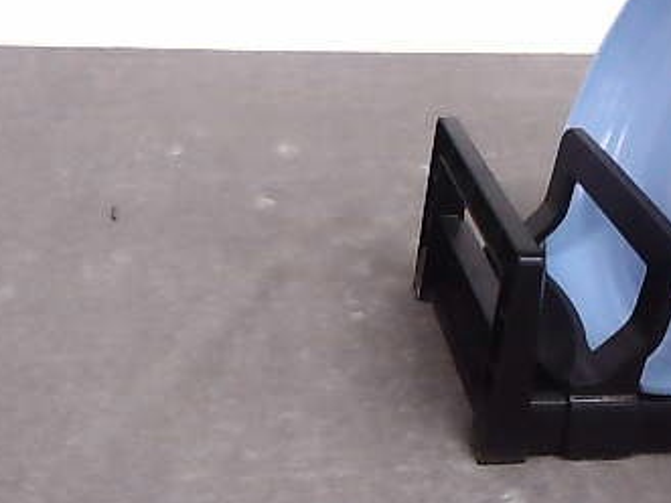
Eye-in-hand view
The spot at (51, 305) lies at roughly 0.386 m from the camera.
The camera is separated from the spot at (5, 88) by 0.620 m.
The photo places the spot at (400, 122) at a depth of 0.605 m.
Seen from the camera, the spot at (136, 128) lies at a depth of 0.569 m.
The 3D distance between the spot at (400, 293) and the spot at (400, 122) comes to 0.217 m.
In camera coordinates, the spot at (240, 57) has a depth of 0.709 m.
